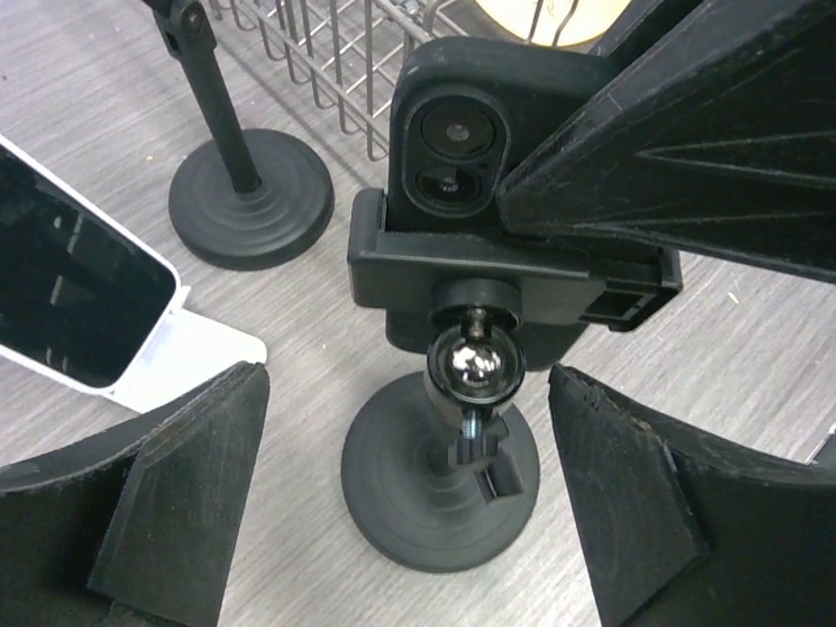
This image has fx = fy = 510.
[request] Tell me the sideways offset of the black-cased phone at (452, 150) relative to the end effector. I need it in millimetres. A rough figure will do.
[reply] right by 11 mm
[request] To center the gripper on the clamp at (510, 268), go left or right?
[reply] right
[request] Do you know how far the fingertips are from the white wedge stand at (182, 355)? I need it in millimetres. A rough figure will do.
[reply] 210 mm
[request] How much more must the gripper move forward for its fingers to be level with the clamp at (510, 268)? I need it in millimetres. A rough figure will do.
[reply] 14 mm
